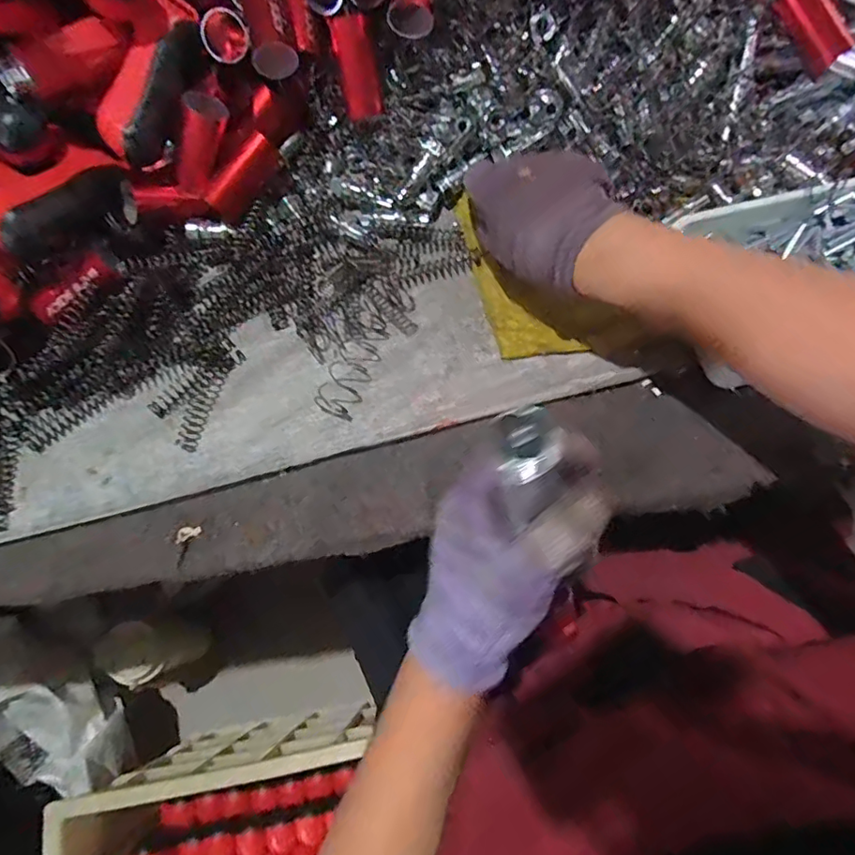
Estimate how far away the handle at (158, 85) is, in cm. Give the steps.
Edges: (194, 21), (120, 158)
Real size: about 10.7 cm
Size in pixels = sqrt((194 - 120)^2 + (158 - 21)^2) = 156 px
Focal length: about 540 px
Depth = focal length * real size / size in pixels = 540 * 10.7 / 156 = 37.0 cm
